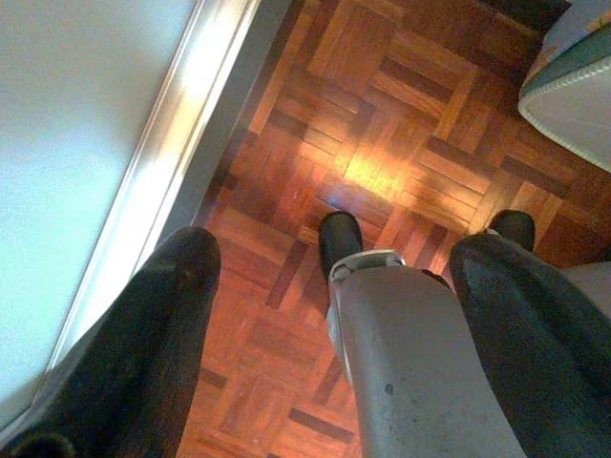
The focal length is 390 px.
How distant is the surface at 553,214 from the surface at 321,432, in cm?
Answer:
52.8 centimeters.
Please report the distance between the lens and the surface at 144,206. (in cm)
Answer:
45.3 centimeters.
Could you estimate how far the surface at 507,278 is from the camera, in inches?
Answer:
3.0 inches.
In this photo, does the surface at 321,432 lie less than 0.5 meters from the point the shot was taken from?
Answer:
Nope.
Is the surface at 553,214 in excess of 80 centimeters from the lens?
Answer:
Nope.
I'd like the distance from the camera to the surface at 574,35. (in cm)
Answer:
43.2 centimeters.
